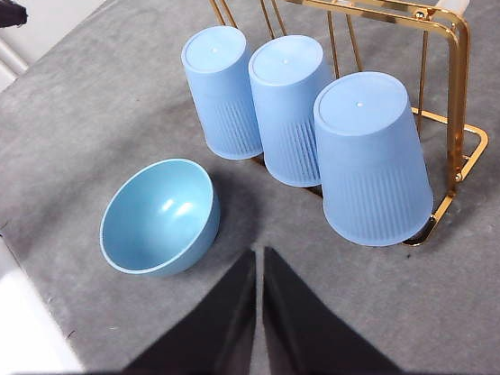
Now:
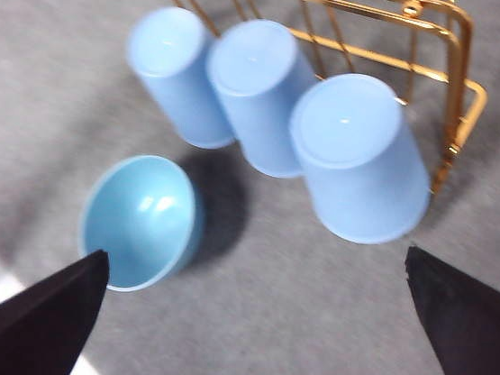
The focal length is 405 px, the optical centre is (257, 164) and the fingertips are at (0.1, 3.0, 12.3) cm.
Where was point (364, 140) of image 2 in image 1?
[374, 116]
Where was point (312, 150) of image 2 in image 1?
[330, 123]
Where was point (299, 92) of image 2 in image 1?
[322, 86]
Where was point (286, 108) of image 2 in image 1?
[309, 103]
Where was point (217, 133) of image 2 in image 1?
[244, 143]
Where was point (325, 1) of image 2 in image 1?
[351, 9]
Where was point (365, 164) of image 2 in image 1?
[374, 134]
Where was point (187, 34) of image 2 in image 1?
[231, 43]
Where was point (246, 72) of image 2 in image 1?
[279, 69]
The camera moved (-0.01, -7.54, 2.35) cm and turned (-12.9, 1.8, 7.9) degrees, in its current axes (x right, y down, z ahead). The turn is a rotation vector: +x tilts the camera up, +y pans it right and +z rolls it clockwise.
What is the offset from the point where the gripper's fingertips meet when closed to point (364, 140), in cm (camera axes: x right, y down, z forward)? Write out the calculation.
Same point in image 1: (374, 116)
Lens distortion: small
Without the rotation = (374, 116) rotated by (12.9, -1.8, -7.9) degrees = (352, 4)
Disparity in y = 4 - 140 = -136 px
Pixels from centre = 4 - 164 = -160 px
Depth = (focal length · move down - pixels from centre · move ahead) / disparity = (405 · (-7.54) - (-160) · 2.35) / (-136) = (-3053.7 - (-376)) / (-136) = -2677.7 / (-136) = 19.7 cm
Right of the camera = (x - centre x) · depth / focal length = (364 - 257) · 19.7 / 405 = 5.2 cm
Down from the camera = (y - centre y) · depth / focal length = (140 - 164) · 19.7 / 405 = -1.2 cm
From the fingertips = (right, down, depth) - fingertips = (5.2, -1.2, 19.7) - (0.1, 3.0, 12.3) = (5.1, -4.2, 7.4) cm
Would closing now pinch that exact spot? no
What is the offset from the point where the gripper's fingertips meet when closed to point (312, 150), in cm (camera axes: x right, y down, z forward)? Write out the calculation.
Same point in image 1: (330, 123)
Lens distortion: small
Without the rotation = (330, 123) rotated by (12.9, -1.8, -7.9) degrees = (307, 18)
Disparity in y = 18 - 150 = -132 px
Pixels from centre = 18 - 164 = -146 px
Depth = (focal length · move down - pixels from centre · move ahead) / disparity = (405 · (-7.54) - (-146) · 2.35) / (-132) = (-3053.7 - (-343.1)) / (-132) = -2710.6 / (-132) = 20.5 cm
Right of the camera = (x - centre x) · depth / focal length = (312 - 257) · 20.5 / 405 = 2.8 cm
Down from the camera = (y - centre y) · depth / focal length = (150 - 164) · 20.5 / 405 = -0.7 cm
From the fingertips = (right, down, depth) - fingertips = (2.8, -0.7, 20.5) - (0.1, 3.0, 12.3) = (2.7, -3.7, 8.2) cm
Would closing now pinch that exact spot? no
